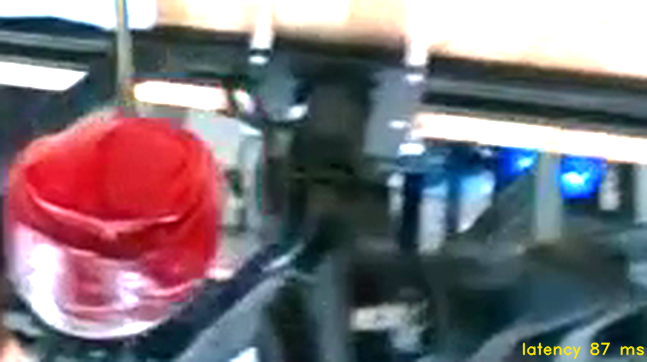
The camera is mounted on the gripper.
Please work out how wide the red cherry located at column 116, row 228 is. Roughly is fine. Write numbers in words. twenty-three millimetres
